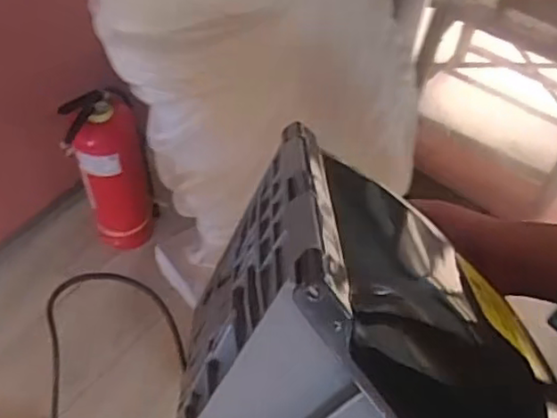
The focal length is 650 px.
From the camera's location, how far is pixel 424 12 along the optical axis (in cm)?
163.6

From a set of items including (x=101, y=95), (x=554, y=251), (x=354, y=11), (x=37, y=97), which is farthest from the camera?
(x=37, y=97)

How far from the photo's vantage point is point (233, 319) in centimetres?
35.0

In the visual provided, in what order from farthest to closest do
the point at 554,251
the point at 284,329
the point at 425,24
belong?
1. the point at 425,24
2. the point at 554,251
3. the point at 284,329

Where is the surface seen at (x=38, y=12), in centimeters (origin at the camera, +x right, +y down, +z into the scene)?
(-45.9, -37.5, 125.0)

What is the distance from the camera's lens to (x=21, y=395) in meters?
1.424

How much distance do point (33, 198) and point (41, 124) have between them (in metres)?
0.230

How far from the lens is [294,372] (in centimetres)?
31.2

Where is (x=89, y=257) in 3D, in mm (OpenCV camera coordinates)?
(-445, 113, 1546)

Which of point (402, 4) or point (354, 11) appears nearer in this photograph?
point (354, 11)

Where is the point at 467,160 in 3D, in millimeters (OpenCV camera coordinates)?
(516, -131, 1763)

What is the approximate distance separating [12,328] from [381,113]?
966 mm

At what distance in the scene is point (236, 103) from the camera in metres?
0.907

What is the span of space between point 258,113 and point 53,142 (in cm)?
79.5

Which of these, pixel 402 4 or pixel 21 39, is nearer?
pixel 21 39

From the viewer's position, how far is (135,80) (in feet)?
2.838

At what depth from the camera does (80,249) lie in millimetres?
1545

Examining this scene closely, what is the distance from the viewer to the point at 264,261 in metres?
0.342

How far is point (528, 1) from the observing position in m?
1.377

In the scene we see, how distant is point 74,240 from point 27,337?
24.2cm

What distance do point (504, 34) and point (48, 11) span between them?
3.378 feet

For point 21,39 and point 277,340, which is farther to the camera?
point 21,39

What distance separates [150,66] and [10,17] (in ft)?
1.913
